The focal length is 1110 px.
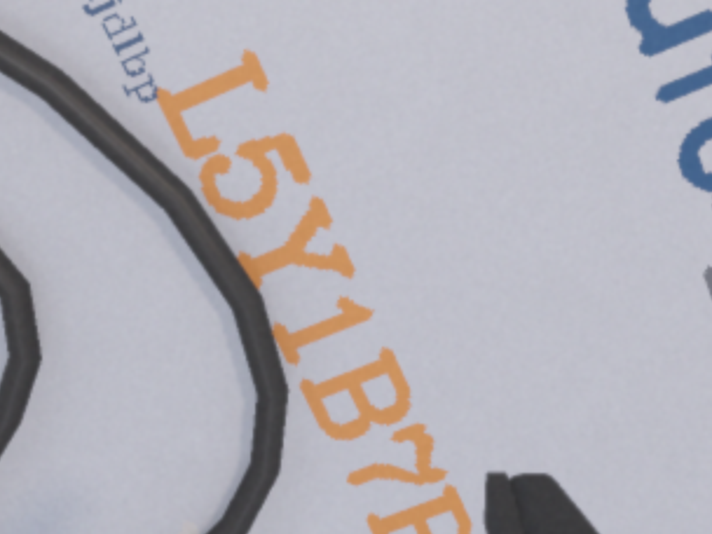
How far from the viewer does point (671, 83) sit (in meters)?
0.201

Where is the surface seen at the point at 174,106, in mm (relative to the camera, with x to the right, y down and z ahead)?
(-33, -29, 201)

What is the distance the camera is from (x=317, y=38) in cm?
19.8

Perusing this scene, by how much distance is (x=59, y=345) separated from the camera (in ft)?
0.715

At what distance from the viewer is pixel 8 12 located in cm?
19.5

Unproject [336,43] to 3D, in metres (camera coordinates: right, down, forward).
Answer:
(-0.004, -0.040, 0.198)

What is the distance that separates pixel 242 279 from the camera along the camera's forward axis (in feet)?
0.682

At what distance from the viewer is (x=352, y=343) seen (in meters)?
0.219

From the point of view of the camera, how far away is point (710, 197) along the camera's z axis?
0.686ft

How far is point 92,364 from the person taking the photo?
219 mm

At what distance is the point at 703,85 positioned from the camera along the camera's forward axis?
0.202 m
